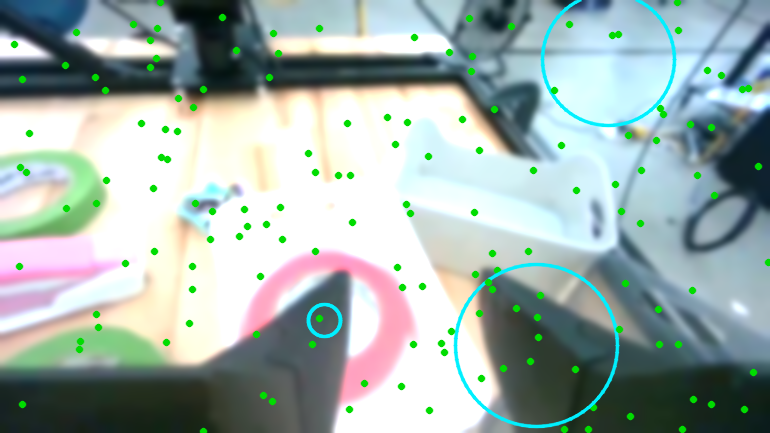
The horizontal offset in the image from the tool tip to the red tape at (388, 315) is 0.007 m left.
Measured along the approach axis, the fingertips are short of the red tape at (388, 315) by 0.154 m.
